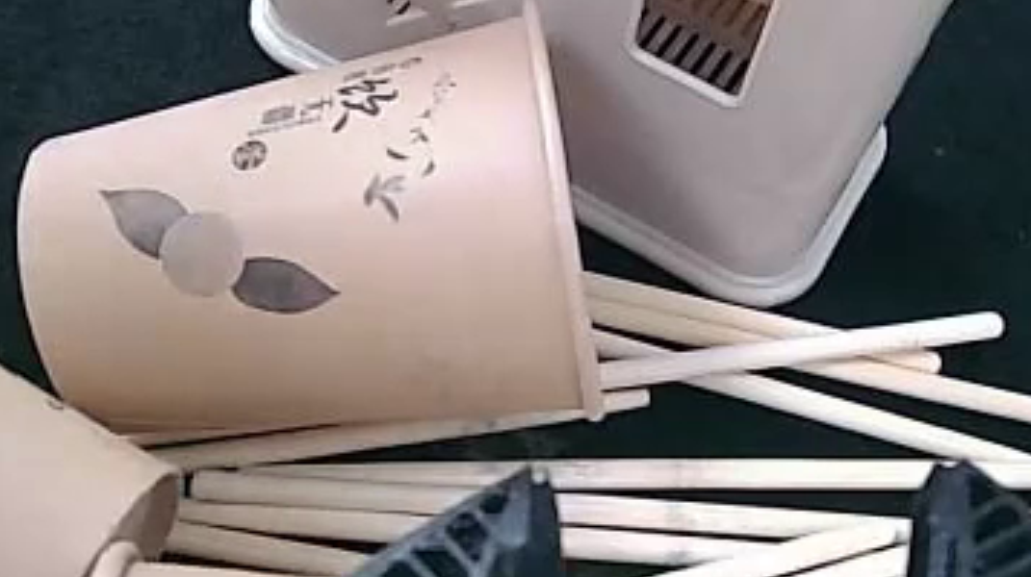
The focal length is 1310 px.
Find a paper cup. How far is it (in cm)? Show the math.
Location: (339, 243)
Edge pixels: (24, 291), (569, 209)
Apparent span = √((569 − 24)² + (291 − 209)²) = 551 px
True span ≈ 8.9 cm
Distance = focal length × true span / apparent span = 1310 × 8.9 / 551 = 21.2 cm
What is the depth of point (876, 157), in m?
0.279
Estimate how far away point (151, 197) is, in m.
0.203
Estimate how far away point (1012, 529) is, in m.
0.116
